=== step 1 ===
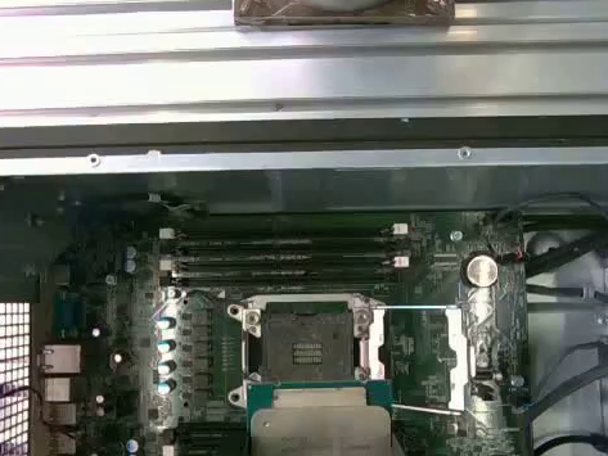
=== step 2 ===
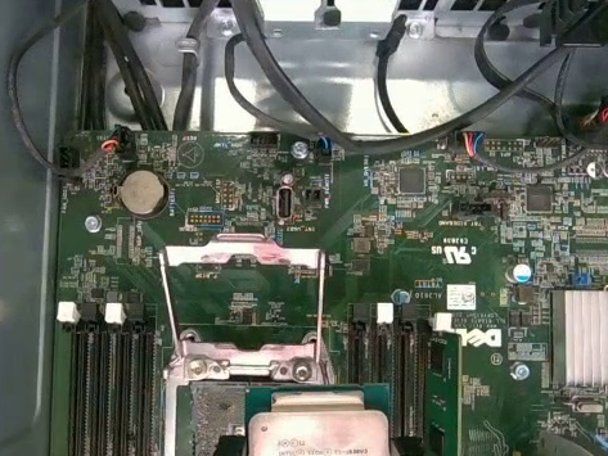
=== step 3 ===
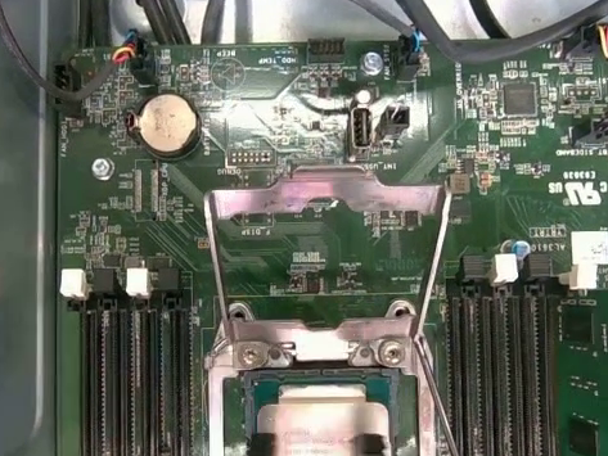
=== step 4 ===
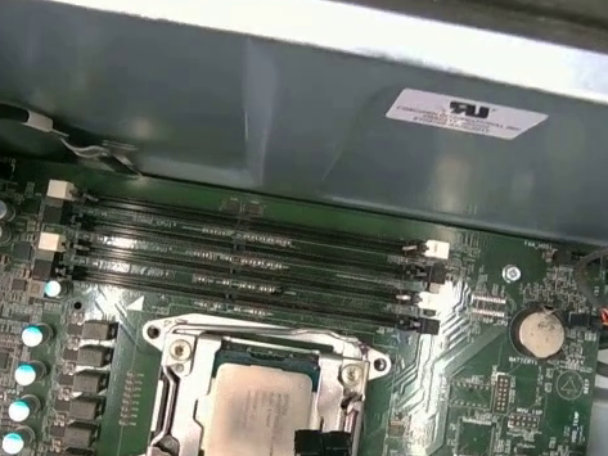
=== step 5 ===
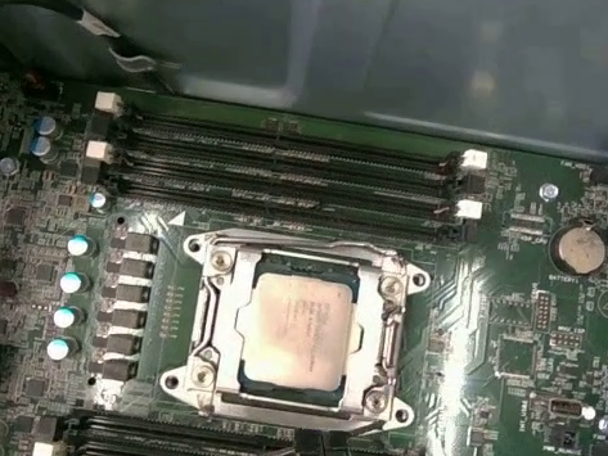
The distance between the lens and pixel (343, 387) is 20cm.
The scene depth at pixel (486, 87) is 18cm.
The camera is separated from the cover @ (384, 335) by 20cm.
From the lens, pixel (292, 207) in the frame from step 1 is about 33cm away.
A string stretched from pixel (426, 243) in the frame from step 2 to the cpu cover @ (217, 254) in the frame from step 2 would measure 9cm.
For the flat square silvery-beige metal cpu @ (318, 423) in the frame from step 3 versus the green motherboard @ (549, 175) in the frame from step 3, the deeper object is the green motherboard.
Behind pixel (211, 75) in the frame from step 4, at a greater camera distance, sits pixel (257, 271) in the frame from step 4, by 9cm.
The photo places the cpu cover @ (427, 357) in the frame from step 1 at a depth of 33cm.
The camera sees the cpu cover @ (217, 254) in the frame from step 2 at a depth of 23cm.
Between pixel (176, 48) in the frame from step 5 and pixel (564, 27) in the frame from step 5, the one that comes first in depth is pixel (564, 27) in the frame from step 5.
